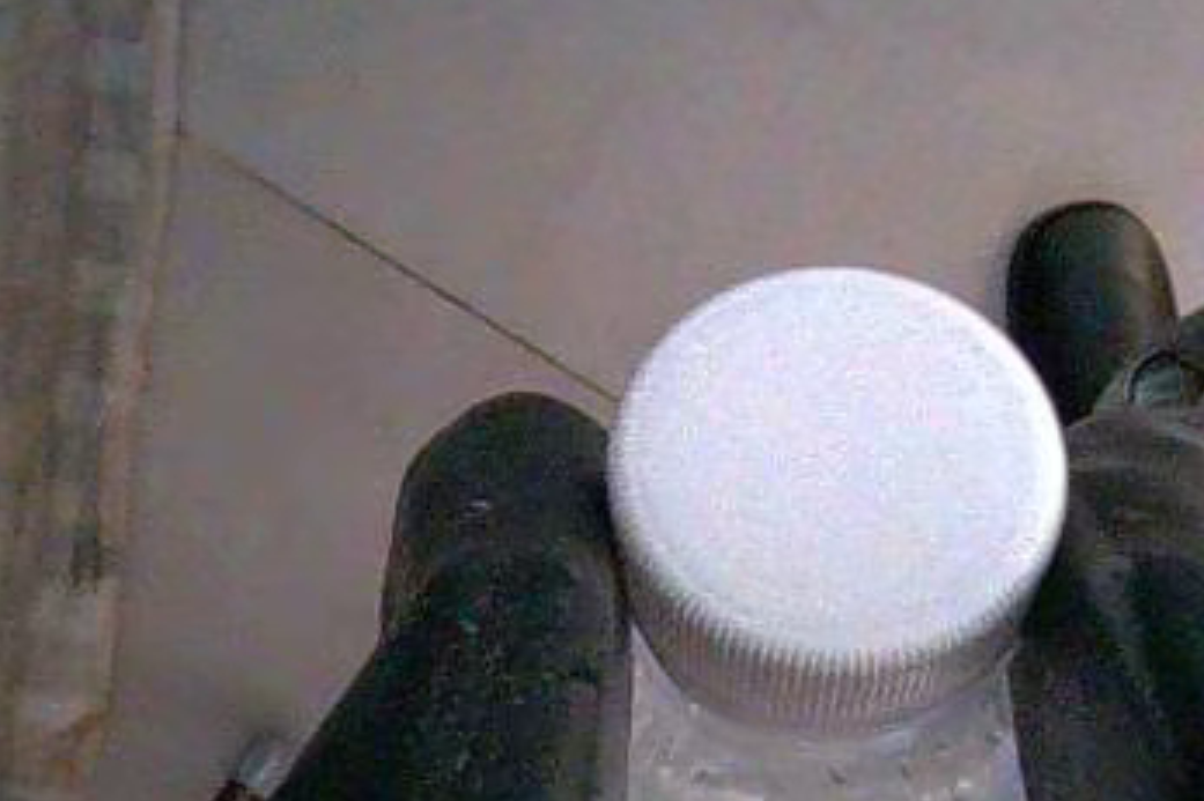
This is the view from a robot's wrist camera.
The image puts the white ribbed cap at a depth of 8.4 centimeters.
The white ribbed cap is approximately 2.6 centimeters in width.
